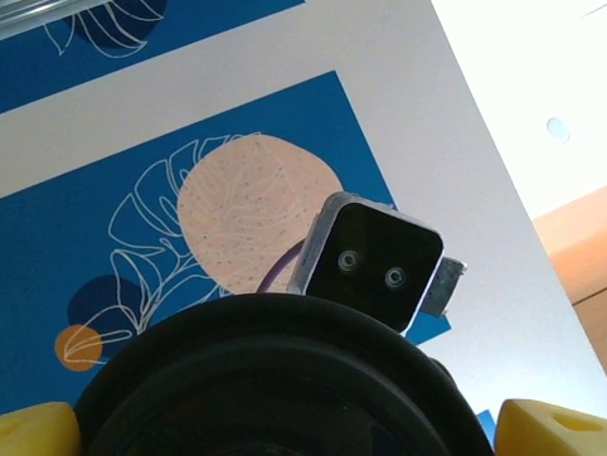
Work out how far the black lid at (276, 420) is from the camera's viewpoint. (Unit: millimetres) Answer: around 78 millimetres
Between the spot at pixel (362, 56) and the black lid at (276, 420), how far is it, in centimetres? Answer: around 74.1 centimetres
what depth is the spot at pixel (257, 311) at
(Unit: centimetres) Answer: around 8.9 centimetres
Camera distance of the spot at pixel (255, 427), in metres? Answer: around 0.077 metres
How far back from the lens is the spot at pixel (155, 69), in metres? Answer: around 0.704 metres
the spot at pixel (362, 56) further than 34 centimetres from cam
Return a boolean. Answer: true
